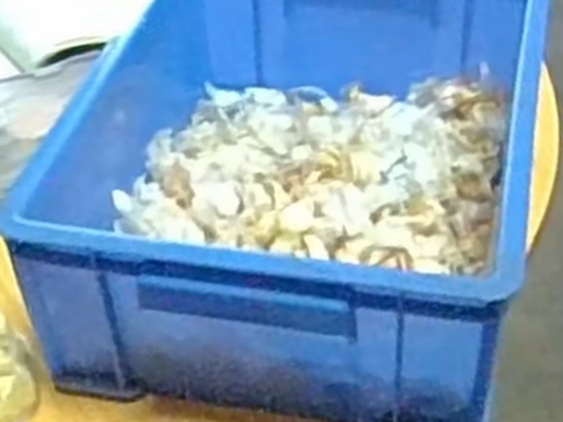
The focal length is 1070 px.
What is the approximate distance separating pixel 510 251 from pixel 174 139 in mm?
306

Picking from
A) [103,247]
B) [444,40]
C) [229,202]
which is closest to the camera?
[103,247]

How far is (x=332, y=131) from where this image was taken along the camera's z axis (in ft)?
2.562

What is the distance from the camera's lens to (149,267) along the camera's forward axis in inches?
21.16

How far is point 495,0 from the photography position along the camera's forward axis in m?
0.766

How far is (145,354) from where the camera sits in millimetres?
596

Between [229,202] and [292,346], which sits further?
[229,202]

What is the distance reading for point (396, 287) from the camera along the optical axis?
0.511 metres

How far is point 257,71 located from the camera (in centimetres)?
84.3

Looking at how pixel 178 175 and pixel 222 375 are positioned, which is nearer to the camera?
pixel 222 375

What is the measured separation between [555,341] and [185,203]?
79.1 centimetres

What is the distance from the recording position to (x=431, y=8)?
78.5cm

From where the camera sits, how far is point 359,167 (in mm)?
768

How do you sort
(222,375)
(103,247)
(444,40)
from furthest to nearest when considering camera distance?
1. (444,40)
2. (222,375)
3. (103,247)

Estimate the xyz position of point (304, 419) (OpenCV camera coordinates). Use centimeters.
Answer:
(1.3, 11.9, 60.5)

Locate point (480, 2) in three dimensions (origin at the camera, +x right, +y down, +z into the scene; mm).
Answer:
(143, -149, 770)

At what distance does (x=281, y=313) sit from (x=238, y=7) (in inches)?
13.53

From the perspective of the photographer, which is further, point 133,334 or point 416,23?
point 416,23

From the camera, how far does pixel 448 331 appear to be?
533 mm

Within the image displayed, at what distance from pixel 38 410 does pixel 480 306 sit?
26.9cm

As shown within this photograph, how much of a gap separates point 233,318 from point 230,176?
183 millimetres

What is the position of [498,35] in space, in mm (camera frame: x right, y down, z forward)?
(156, -126, 774)

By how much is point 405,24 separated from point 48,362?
0.366 m
